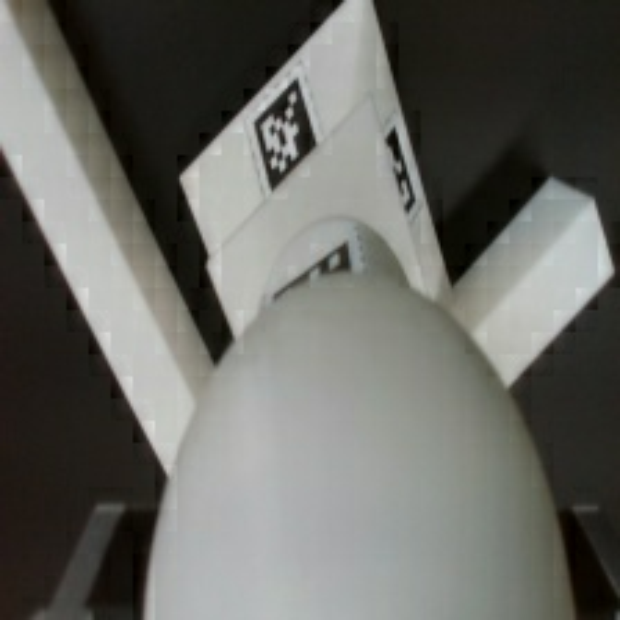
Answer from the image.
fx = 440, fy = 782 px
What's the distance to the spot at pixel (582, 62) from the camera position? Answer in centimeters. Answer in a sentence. The spot at pixel (582, 62) appears at a camera distance of 18.5 cm.
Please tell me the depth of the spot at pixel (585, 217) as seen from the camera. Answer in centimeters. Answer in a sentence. The spot at pixel (585, 217) is at a depth of 16.6 cm.
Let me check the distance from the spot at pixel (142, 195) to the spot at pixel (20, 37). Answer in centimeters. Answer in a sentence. The segment joining the spot at pixel (142, 195) and the spot at pixel (20, 37) has a length of 5.3 cm.
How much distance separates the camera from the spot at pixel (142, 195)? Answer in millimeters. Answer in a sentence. In this image, the depth of the spot at pixel (142, 195) is roughly 185 mm.
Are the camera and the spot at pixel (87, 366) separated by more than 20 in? No.
